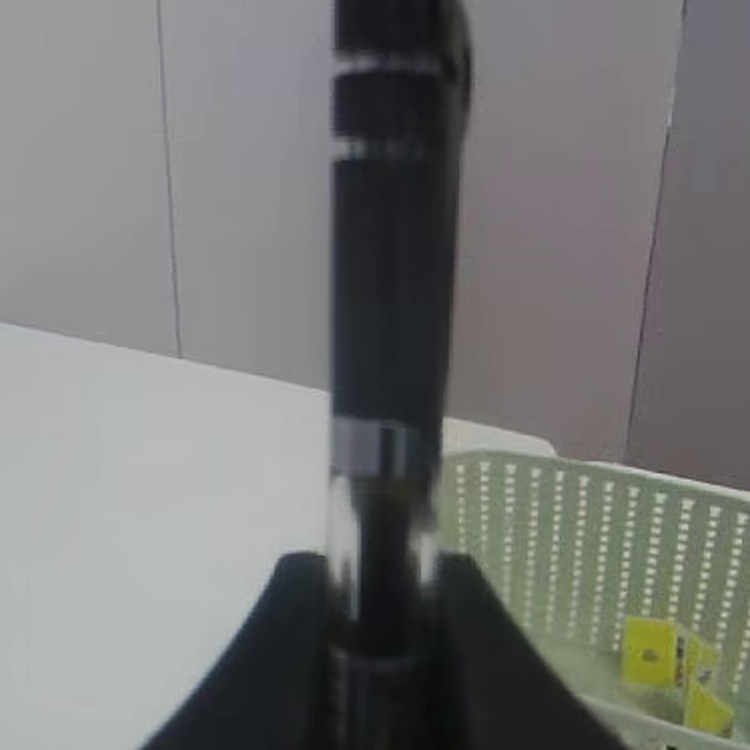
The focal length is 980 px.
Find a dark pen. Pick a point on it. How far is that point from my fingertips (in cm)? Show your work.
Where the fingertips would meet: at (377, 627), depth ≈ 12.0 cm
Dark pen: at (394, 321), depth ≈ 8.4 cm
Ahead = object depth − fingertip depth = 8.4 − 12.0 = -3.6 cm
Right of the fingertips ≈ 0.1 cm
Down from the fingertips ≈ -3.6 cm
Straight-line distance = √(ahead² + right² + down²) = √((-3.6)² + 0.1² + (-3.6)²) = 5.1 cm
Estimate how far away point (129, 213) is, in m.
1.08
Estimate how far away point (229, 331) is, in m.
1.29
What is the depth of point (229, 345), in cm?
129.5
